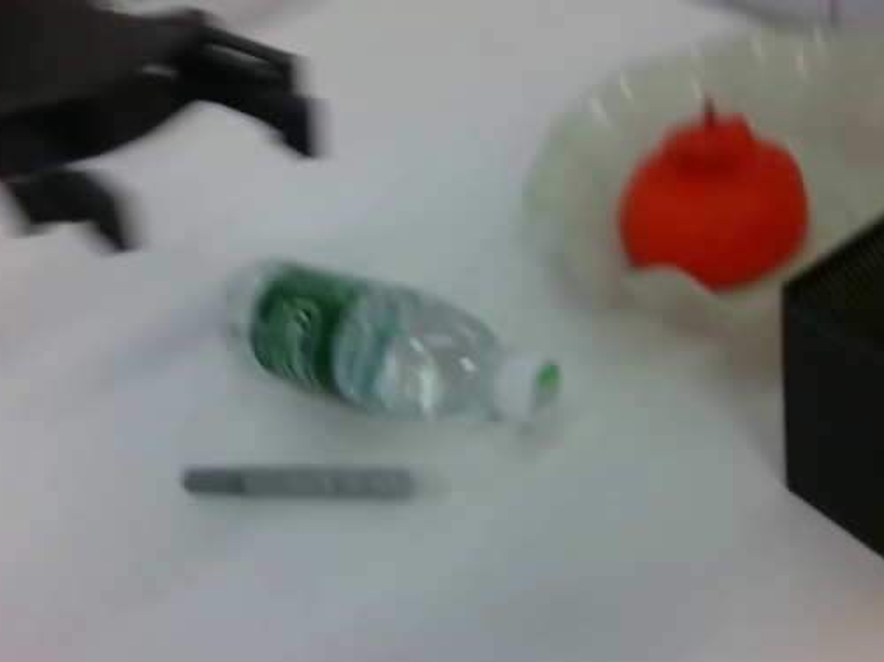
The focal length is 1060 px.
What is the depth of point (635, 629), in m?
0.40
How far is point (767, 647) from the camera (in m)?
0.38
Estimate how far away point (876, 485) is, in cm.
36.9
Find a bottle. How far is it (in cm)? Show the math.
Pixel: (387, 350)
Edge pixels: (376, 412), (407, 288)
Size in pixels = √((407 - 376)² + (412 - 288)²) = 128 px
True size ≈ 5.9 cm
Distance = focal length · true size / size in pixels = 1060 · 5.9 / 128 = 48.9 cm
